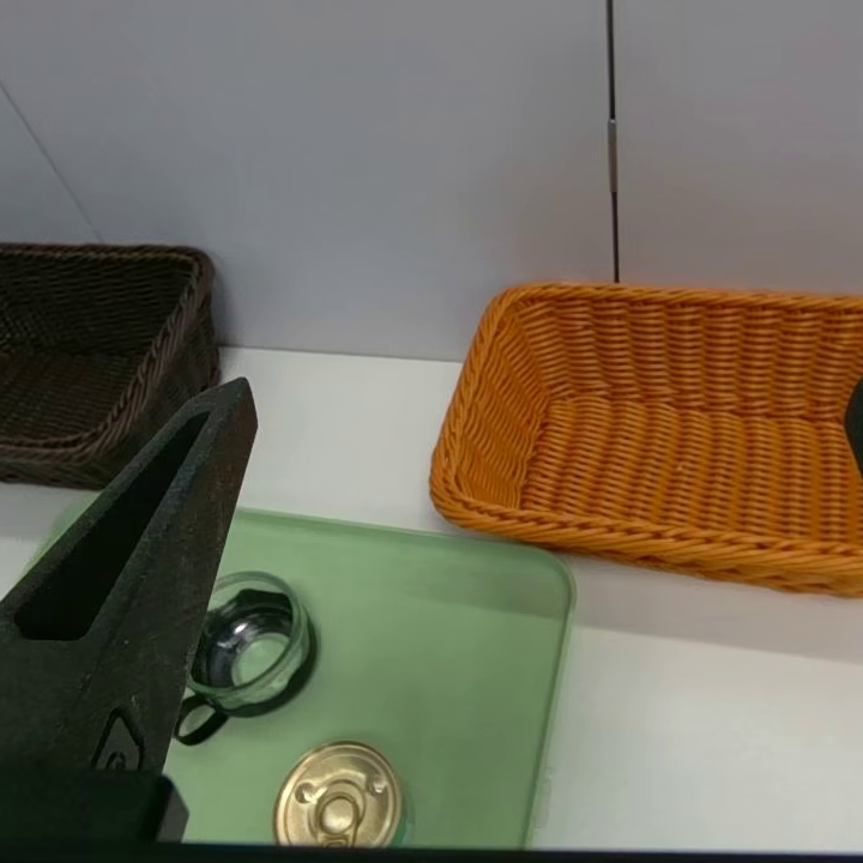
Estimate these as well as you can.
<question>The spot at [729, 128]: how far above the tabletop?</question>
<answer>It's 0.20 metres up.</answer>
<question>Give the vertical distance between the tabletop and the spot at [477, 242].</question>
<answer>It's 0.12 metres up.</answer>
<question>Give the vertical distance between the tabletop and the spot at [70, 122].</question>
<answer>It's 0.21 metres up.</answer>
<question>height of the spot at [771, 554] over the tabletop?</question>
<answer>Its height is 0.09 metres.</answer>
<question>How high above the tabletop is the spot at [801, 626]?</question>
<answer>It's 0.00 metres up.</answer>
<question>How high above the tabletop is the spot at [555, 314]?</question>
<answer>It's 0.07 metres up.</answer>
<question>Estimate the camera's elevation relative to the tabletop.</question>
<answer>The camera is at 0.43 metres.</answer>
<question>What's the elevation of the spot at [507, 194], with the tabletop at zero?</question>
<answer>It's 0.16 metres up.</answer>
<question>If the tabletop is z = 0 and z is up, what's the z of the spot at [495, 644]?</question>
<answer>Its height is 0.00 metres.</answer>
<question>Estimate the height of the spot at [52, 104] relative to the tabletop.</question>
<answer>Its height is 0.23 metres.</answer>
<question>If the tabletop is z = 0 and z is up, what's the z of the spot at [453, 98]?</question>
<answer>Its height is 0.22 metres.</answer>
